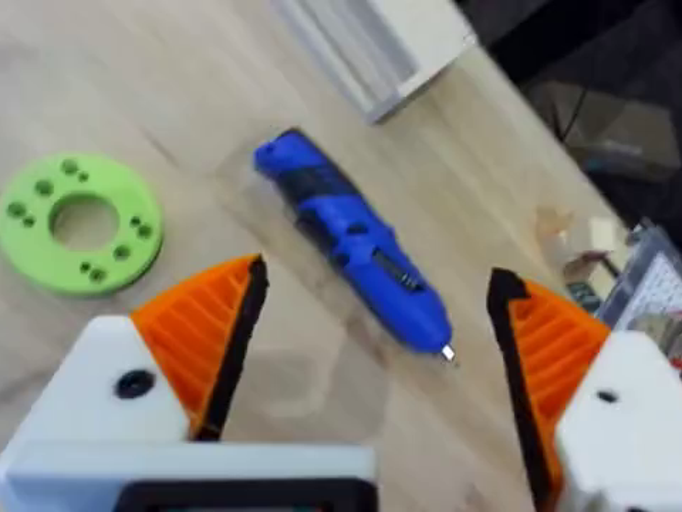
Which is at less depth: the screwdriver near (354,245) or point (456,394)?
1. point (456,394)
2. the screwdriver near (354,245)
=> 2.
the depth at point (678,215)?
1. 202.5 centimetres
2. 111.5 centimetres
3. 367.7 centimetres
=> 1.
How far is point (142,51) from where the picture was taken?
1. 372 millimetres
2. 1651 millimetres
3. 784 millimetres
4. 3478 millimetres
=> 1.
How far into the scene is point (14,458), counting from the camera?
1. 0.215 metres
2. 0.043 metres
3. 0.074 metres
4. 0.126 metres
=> 4.
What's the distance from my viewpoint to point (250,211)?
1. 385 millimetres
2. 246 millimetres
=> 1.
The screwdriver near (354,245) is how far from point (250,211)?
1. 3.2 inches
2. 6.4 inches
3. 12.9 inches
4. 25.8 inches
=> 1.
